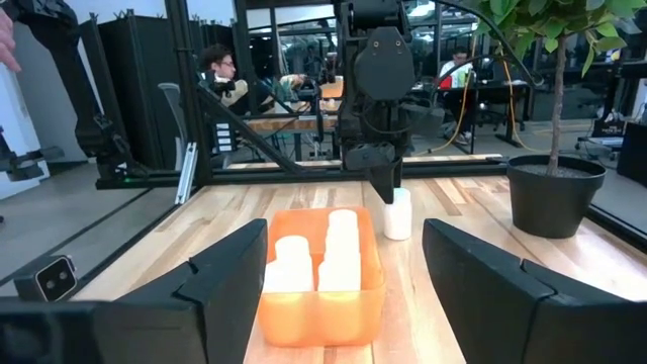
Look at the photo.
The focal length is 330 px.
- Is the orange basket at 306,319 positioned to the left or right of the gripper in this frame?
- My answer: left.
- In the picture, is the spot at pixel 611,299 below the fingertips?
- Yes.
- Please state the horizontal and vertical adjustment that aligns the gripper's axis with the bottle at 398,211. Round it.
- Go 10 centimeters right and 15 centimeters down.
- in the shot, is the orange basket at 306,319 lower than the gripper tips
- Yes.
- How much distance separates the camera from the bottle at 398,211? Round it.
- The bottle at 398,211 sits about 48 centimeters away.
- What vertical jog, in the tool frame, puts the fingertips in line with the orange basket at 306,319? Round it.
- Shift 15 centimeters down to line up.
